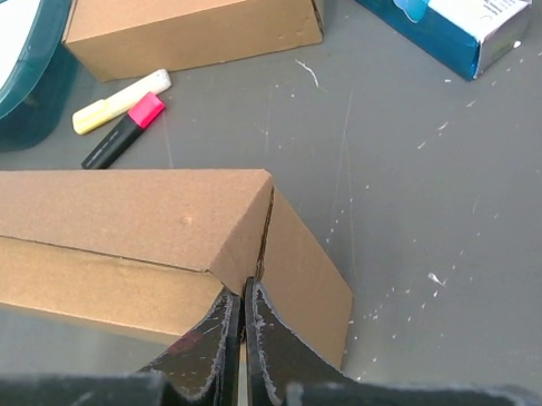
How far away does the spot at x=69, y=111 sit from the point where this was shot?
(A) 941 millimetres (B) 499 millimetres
(B) 499 millimetres

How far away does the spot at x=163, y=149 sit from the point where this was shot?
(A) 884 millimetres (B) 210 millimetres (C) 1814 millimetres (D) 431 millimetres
(D) 431 millimetres

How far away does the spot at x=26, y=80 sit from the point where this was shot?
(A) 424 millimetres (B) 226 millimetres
(A) 424 millimetres

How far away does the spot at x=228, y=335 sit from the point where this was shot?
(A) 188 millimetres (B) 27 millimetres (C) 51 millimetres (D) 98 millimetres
(D) 98 millimetres

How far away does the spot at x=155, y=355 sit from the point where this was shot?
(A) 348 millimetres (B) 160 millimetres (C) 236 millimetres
(A) 348 millimetres

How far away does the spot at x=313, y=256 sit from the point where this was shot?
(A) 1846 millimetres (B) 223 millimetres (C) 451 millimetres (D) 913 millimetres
(B) 223 millimetres

